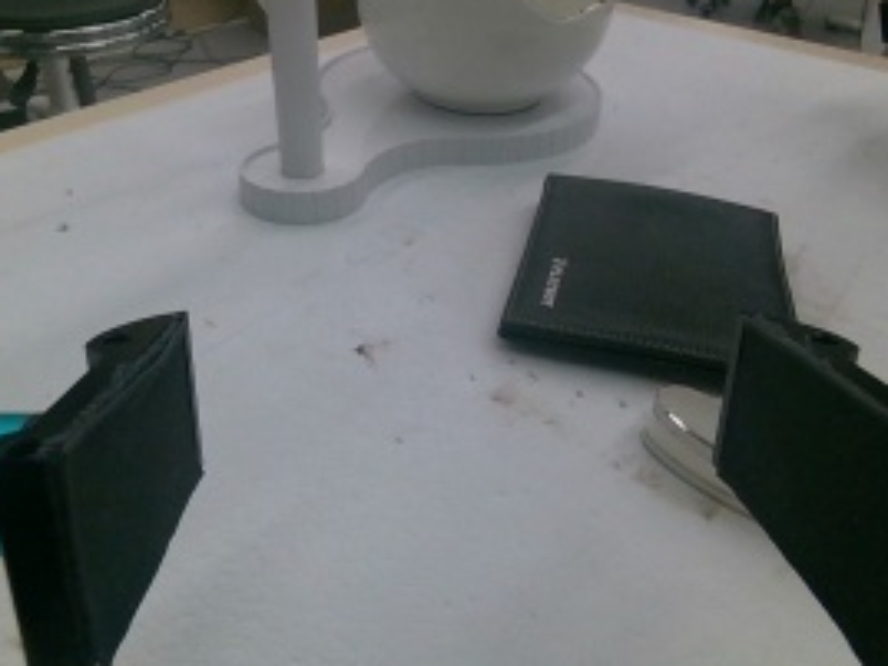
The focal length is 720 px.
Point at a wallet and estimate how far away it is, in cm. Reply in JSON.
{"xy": [651, 276], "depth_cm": 26.6}
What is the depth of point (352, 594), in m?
0.18
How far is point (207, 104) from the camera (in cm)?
42.8
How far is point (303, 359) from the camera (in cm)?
24.7
